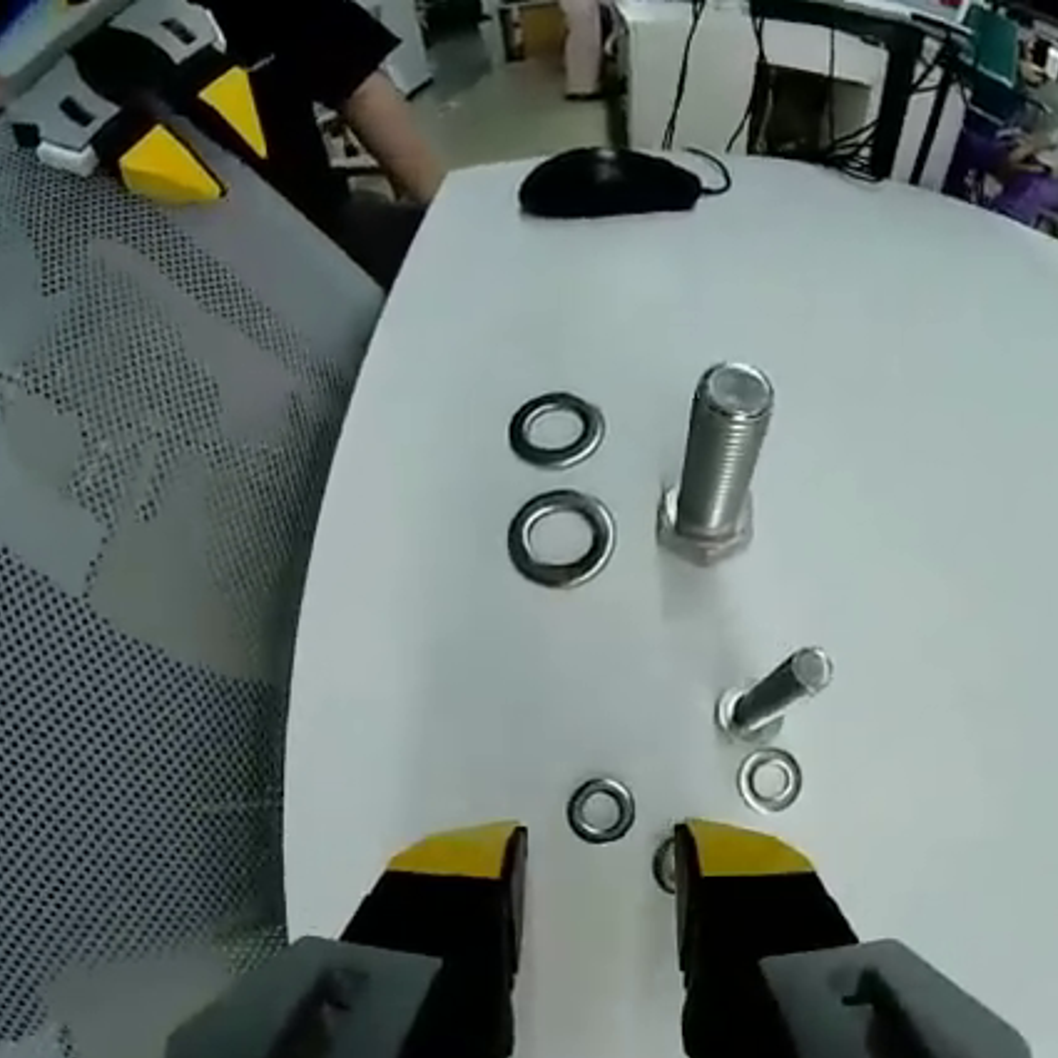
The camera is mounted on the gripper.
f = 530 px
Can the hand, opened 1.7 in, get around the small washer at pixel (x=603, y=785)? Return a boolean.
true
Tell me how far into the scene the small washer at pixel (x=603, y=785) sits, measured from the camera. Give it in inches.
5.7 in
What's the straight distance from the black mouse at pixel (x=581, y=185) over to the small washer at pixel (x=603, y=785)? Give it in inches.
12.3 in
